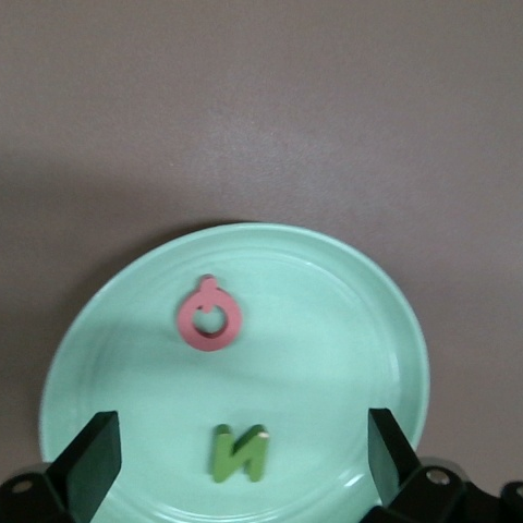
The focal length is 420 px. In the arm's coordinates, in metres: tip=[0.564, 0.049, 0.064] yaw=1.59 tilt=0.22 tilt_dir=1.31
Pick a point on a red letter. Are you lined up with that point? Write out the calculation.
Red letter: at (210, 320)
Where the gripper would land: (224, 353)
Offset right in the picture ≈ -0.007 m
Offset up in the picture ≈ 0.019 m
Picture right, in the arm's axes = (cos(yaw), sin(yaw)) = (cos(1.59), sin(1.59)) = (-0.019, 1.000)
Picture up, in the arm's axes = (-sin(yaw), cos(yaw)) = (-1.000, -0.019)
Move = offset right × picture right + offset up × picture up = -0.007 × (-0.019, 1.000) + 0.019 × (-1.000, -0.019) = (-0.019, -0.007) m
Goal = tip + move = (0.564, 0.049) + (-0.019, -0.007) = (0.545, 0.042) m
Distance to move = √((-0.019)² + (-0.007)²) = 0.02025 m
Lined up (within 0.02 m)? 0.02025 ≥ 0.02, so no
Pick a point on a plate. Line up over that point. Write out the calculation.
Plate: at (357, 316)
Where the gripper would land: (224, 353)
Offset right in the picture ≈ 0.076 m
Offset up in the picture ≈ 0.016 m
Picture right, in the arm's axes = (cos(yaw), sin(yaw)) = (cos(1.59), sin(1.59)) = (-0.019, 1.000)
Picture up, in the arm's axes = (-sin(yaw), cos(yaw)) = (-1.000, -0.019)
Move = offset right × picture right + offset up × picture up = 0.076 × (-0.019, 1.000) + 0.016 × (-1.000, -0.019) = (-0.017, 0.076) m
Goal = tip + move = (0.564, 0.049) + (-0.017, 0.076) = (0.547, 0.125) m
Distance to move = √((-0.017)² + 0.076²) = 0.078 m
Lined up already (within 0.02 m)? 0.078 ≥ 0.02, so no
